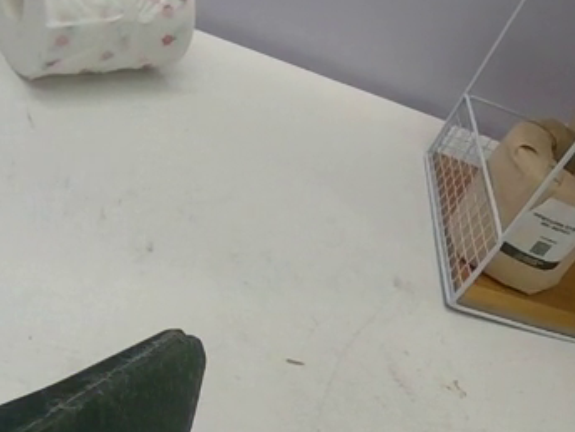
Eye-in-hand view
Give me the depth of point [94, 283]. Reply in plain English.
Maybe 48.2 centimeters.
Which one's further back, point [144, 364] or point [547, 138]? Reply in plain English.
I'd go with point [547, 138].
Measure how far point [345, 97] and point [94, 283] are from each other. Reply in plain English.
I get 34.8 centimeters.
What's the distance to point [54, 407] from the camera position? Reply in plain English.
Close to 10.5 centimeters.
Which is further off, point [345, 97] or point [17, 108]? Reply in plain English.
Point [345, 97] lies farther out.
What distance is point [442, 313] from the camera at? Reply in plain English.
Approximately 56.8 centimeters.
